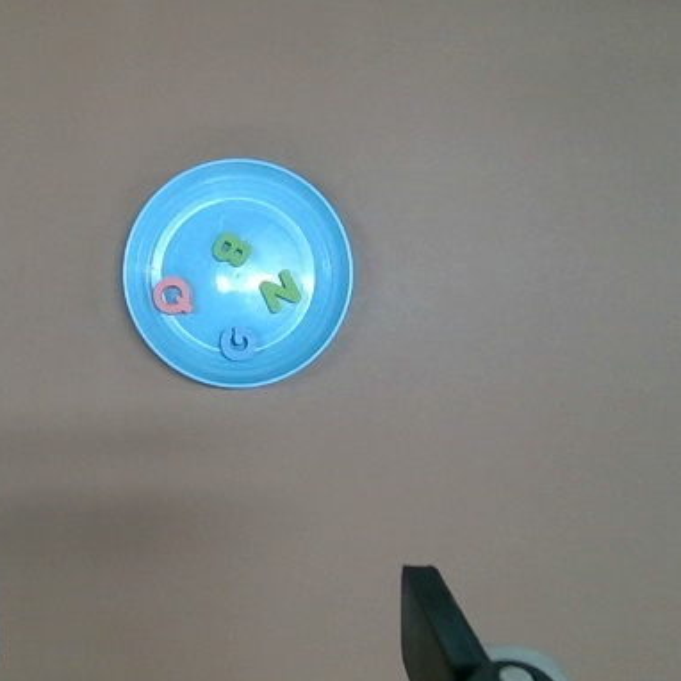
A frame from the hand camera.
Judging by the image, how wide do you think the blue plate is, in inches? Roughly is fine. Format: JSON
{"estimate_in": 8}
